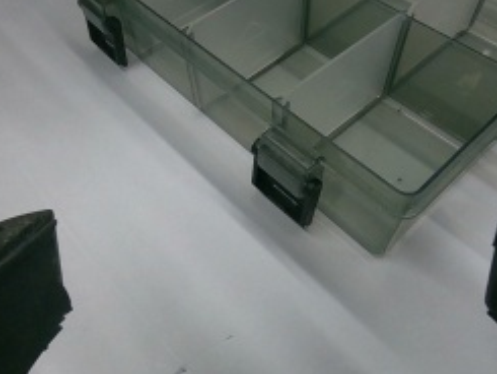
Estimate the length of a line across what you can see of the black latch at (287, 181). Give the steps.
True size ≈ 2.4 cm
Edge pixels: (255, 162), (318, 199)
Size in pixels = sqrt((318 - 255)^2 + (199 - 162)^2) = 73 px
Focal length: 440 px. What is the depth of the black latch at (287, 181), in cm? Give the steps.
Distance from the camera = focal length * true size / size in pixels = 440 * 2.4 / 73 = 14.5 cm
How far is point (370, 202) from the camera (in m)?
0.127
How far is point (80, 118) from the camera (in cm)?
19.4
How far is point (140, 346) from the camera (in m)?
0.139
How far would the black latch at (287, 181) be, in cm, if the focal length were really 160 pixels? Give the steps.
Distance from the camera = focal length * true size / size in pixels = 160 * 2.4 / 73 = 5.3 cm
